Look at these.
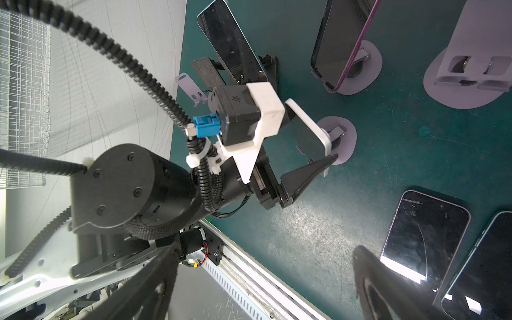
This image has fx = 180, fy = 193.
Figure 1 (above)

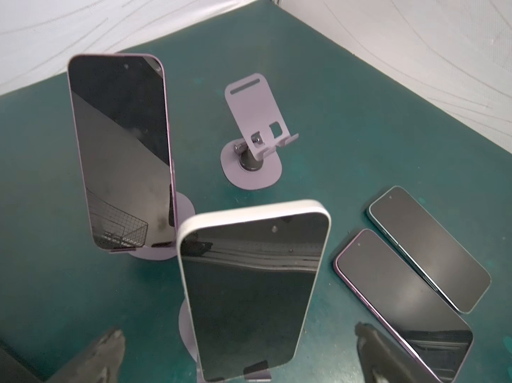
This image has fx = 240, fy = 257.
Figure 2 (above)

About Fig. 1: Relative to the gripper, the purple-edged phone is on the right.
